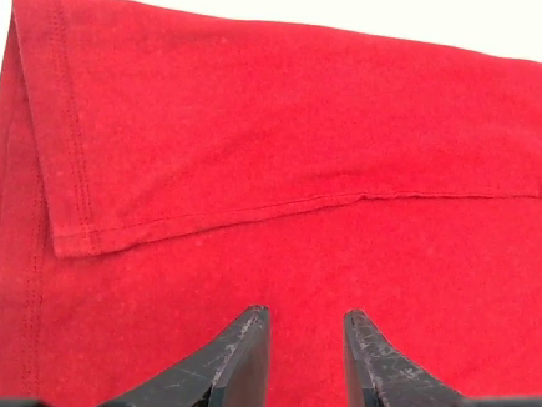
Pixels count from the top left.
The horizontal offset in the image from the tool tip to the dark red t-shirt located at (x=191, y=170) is 0.079m left.
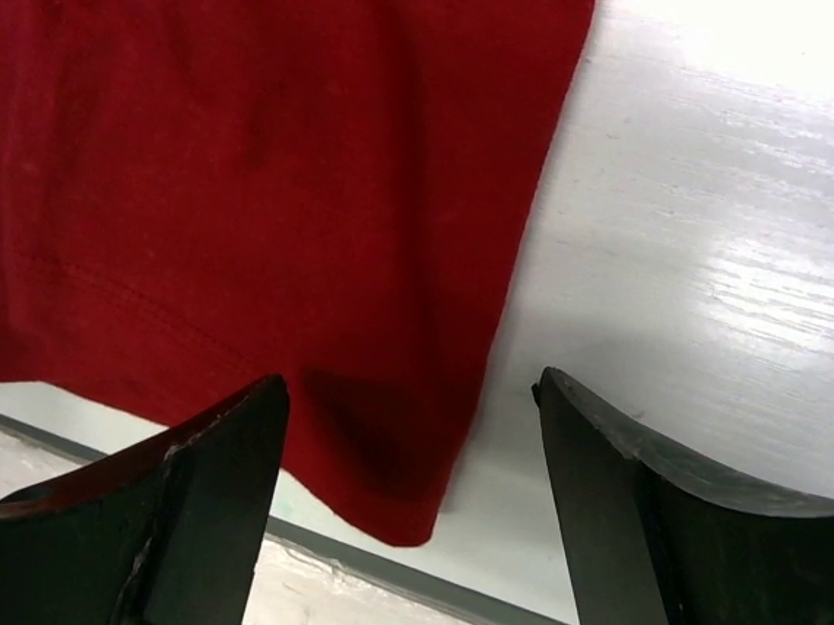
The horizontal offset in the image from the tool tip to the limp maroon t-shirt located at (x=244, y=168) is 0.043m left.
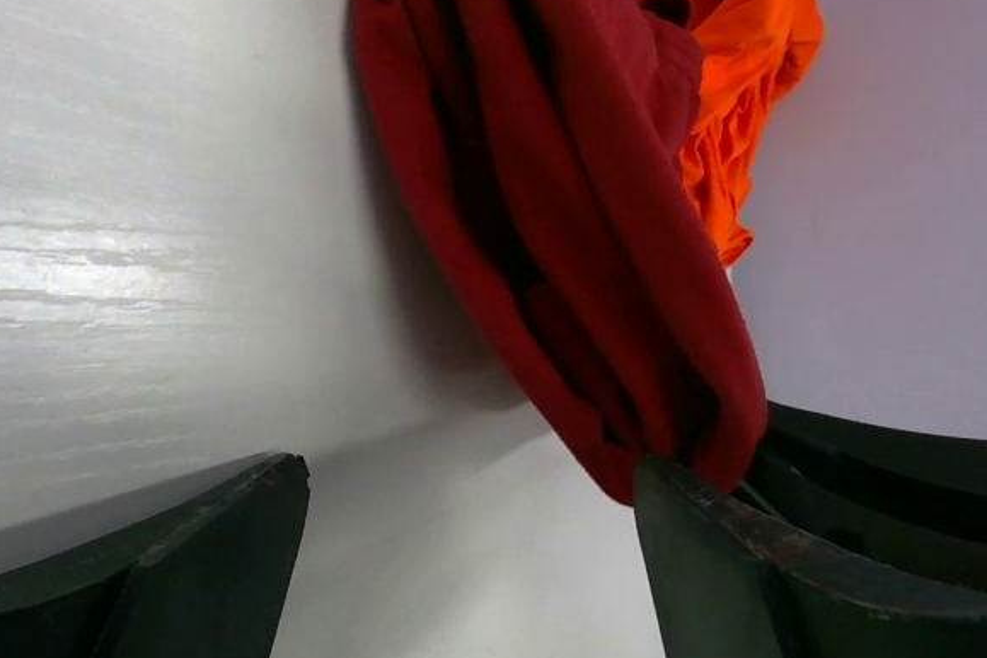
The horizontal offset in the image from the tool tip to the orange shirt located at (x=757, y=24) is 0.173m right.
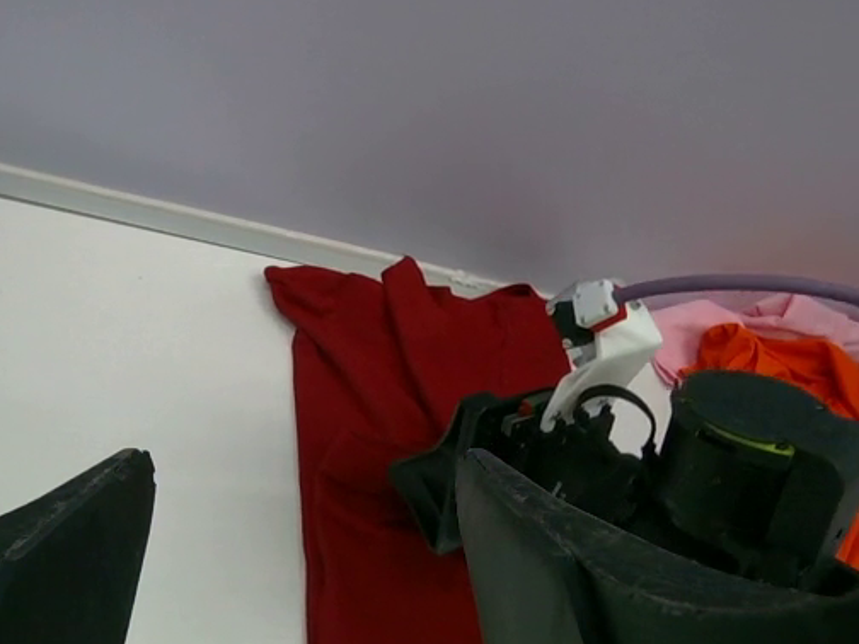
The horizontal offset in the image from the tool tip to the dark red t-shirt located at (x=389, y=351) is 0.055m right.
